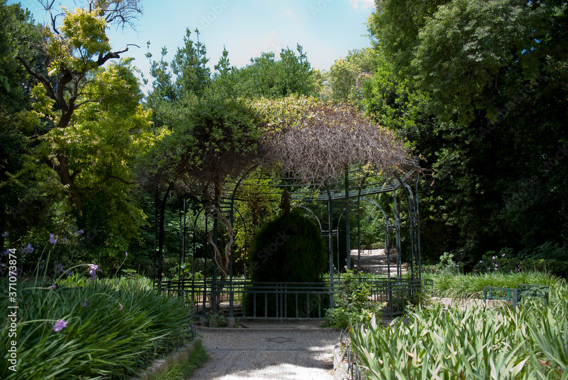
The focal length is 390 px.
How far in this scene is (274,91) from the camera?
20.6 metres

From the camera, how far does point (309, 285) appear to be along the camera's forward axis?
7.33 m

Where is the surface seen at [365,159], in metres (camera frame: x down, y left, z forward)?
(-0.50, -1.37, 6.62)

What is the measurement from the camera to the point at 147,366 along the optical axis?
3520mm

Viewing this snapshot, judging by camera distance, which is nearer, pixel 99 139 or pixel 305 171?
pixel 305 171

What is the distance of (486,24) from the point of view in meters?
9.80

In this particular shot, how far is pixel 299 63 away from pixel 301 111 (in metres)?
17.4

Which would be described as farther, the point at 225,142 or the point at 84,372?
the point at 225,142

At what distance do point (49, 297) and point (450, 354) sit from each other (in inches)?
128

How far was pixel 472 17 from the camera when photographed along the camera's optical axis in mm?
9945

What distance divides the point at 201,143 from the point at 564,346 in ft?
18.5

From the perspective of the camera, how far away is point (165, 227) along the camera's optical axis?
16.9m

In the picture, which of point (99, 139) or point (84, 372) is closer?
point (84, 372)

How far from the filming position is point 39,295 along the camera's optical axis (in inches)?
133

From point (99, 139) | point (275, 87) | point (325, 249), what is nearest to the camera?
point (325, 249)

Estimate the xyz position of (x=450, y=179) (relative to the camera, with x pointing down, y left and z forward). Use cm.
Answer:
(-40, -649, 1538)

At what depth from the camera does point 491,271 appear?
1291 cm

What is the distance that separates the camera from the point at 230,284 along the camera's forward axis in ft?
23.0

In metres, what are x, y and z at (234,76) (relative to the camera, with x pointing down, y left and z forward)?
(-6.71, 2.93, 23.31)

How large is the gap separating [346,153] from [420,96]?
10215mm

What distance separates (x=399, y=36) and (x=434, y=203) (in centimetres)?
659

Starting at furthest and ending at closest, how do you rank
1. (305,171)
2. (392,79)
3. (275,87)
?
(275,87)
(392,79)
(305,171)

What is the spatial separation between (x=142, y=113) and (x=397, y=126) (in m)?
10.5
